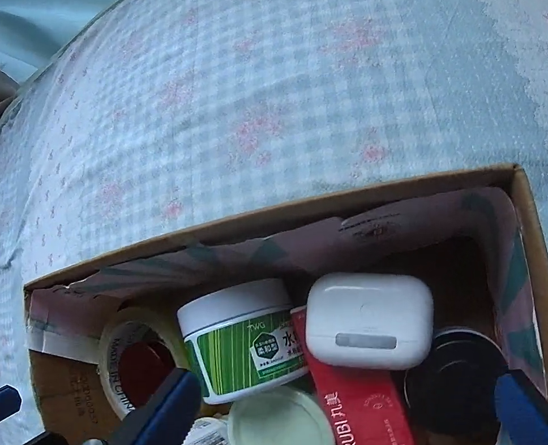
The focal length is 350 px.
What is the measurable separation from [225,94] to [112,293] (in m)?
0.182

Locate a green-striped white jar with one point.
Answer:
[243,340]

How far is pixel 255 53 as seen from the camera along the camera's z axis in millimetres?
283

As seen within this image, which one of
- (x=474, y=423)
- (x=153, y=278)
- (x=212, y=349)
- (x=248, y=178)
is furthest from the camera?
(x=248, y=178)

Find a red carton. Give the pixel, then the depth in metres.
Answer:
[373, 419], 0.149 metres

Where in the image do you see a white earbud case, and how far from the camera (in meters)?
(368, 321), 0.140 meters

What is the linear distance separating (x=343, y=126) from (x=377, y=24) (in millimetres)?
101

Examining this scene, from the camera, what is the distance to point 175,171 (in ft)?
0.956

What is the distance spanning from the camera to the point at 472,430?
12.5cm

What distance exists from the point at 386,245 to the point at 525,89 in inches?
6.08

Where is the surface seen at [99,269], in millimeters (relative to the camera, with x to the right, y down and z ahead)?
(-100, 22, 178)

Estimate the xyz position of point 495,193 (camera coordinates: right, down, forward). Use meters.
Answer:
(0.079, -0.013, 0.107)

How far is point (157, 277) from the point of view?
20.8 cm

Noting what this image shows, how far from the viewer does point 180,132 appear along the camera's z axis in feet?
0.981

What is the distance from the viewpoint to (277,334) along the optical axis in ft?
0.583

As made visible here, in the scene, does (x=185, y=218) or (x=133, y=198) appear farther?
(x=133, y=198)

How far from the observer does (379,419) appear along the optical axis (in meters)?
0.147

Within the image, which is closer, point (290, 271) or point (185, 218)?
point (290, 271)

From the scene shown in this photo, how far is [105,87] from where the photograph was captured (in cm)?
38.9

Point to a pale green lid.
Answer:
[283,439]
